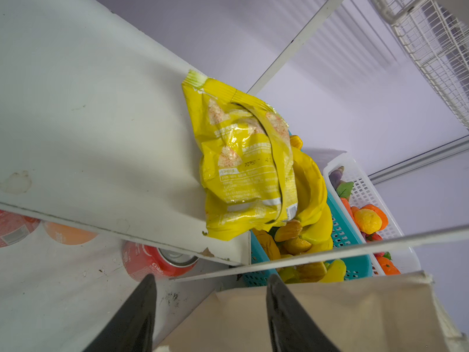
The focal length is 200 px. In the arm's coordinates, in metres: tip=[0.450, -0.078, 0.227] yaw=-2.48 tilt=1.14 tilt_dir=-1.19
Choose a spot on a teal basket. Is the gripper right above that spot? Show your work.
Teal basket: pixel (358, 264)
Going straight down, the gripper lands at: (175, 296)
Error right in the image ≈ 0.418 m
Error up in the image ≈ 0.068 m
Image right, in the arm's axes = (cos(yaw), sin(yaw)) = (cos(-2.48), sin(-2.48)) = (-0.789, -0.614)
Image up, in the arm's axes = (-sin(yaw), cos(yaw)) = (0.614, -0.789)
Move = error right · image right + error up · image up = 0.418 · (-0.789, -0.614) + 0.068 · (0.614, -0.789) = (-0.288, -0.310) m
Target = tip + move = (0.450, -0.078) + (-0.288, -0.310) = (0.162, -0.388) m
Distance to move = √((-0.288)² + (-0.310)²) = 0.423 m
Lined up (within 0.02 m)? 0.423 ≥ 0.02, so no
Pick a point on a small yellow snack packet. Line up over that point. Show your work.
Small yellow snack packet: pixel (241, 132)
Going straight down, the gripper lands at: (175, 296)
Error right in the image ≈ 0.021 m
Error up in the image ≈ 0.098 m
Image right, in the arm's axes = (cos(yaw), sin(yaw)) = (cos(-2.48), sin(-2.48)) = (-0.789, -0.614)
Image up, in the arm's axes = (-sin(yaw), cos(yaw)) = (0.614, -0.789)
Move = error right · image right + error up · image up = 0.021 · (-0.789, -0.614) + 0.098 · (0.614, -0.789) = (0.044, -0.090) m
Target = tip + move = (0.450, -0.078) + (0.044, -0.090) = (0.494, -0.168) m
Distance to move = √(0.044² + (-0.090)²) = 0.100 m
Lined up before the move (within 0.02 m)? 0.100 ≥ 0.02, so no
